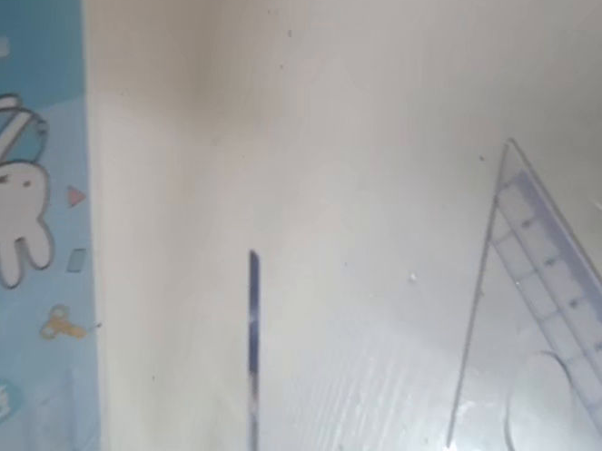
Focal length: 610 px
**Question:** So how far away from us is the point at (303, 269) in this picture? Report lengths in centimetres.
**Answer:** Approximately 19.7 centimetres

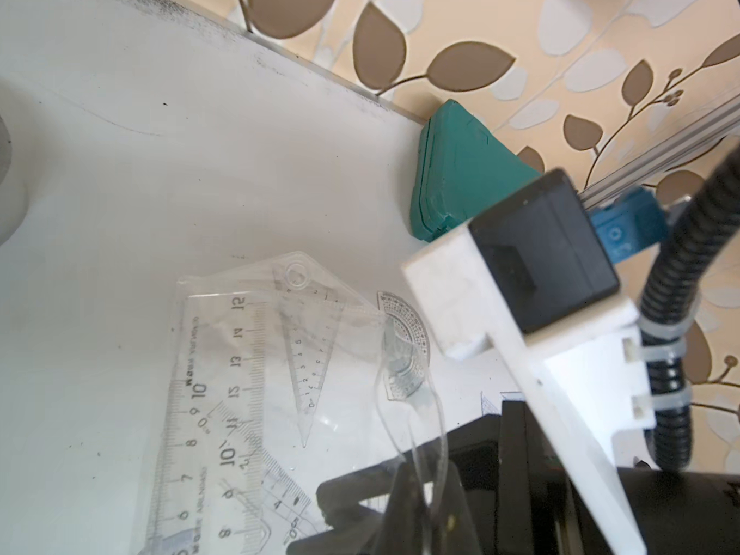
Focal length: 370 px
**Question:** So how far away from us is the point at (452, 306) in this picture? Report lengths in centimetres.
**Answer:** Approximately 10.2 centimetres

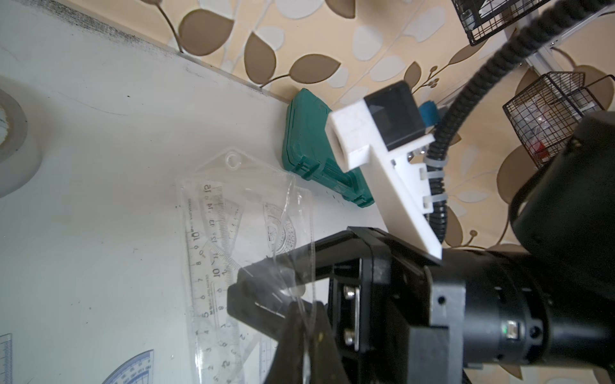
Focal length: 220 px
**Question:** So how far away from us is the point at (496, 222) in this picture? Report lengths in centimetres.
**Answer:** Approximately 56.7 centimetres

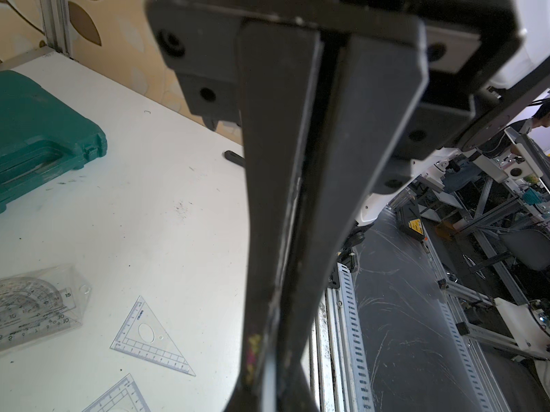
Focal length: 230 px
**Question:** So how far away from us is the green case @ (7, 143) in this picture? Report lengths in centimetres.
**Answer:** Approximately 32.3 centimetres

